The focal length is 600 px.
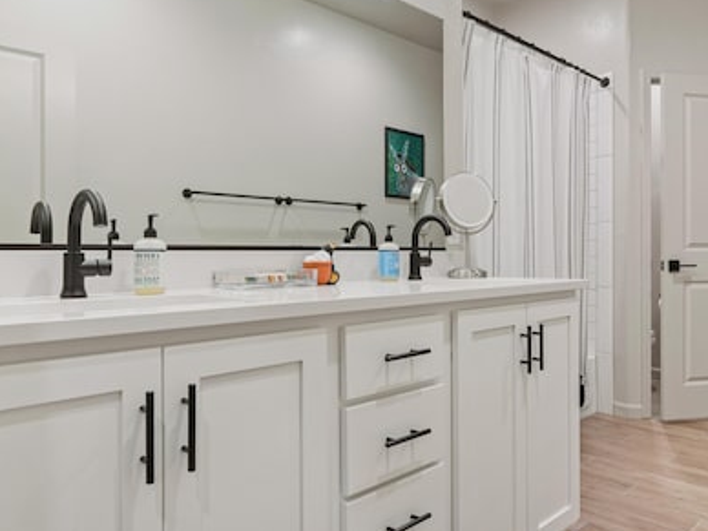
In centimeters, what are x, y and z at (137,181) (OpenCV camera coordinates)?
(-51, -20, 151)

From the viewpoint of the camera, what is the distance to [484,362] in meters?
1.54

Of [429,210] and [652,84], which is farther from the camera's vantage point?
[652,84]

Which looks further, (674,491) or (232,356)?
(674,491)

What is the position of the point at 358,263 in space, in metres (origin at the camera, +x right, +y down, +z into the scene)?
(0.02, -0.01, 2.02)

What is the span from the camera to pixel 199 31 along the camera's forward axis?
1.62m

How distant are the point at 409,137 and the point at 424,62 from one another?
1.01 feet

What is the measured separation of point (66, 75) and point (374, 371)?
934 mm

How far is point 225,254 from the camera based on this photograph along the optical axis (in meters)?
1.67

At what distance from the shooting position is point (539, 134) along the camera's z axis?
3032 millimetres

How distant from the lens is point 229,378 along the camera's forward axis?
1056mm

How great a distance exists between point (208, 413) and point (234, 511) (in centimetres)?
18

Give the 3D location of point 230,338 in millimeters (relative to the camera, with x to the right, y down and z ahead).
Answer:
(-207, 126, 1058)

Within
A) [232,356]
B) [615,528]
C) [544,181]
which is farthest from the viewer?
[544,181]

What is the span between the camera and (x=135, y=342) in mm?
955

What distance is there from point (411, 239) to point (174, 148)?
913 millimetres

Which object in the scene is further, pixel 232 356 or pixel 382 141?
pixel 382 141

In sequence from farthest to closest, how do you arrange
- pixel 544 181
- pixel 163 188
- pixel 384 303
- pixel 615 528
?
1. pixel 544 181
2. pixel 615 528
3. pixel 163 188
4. pixel 384 303

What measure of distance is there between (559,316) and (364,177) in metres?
0.78

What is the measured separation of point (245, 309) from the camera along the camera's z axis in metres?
1.05

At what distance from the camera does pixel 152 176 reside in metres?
1.53

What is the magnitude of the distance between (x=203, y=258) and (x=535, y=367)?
96 cm

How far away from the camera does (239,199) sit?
5.57 feet
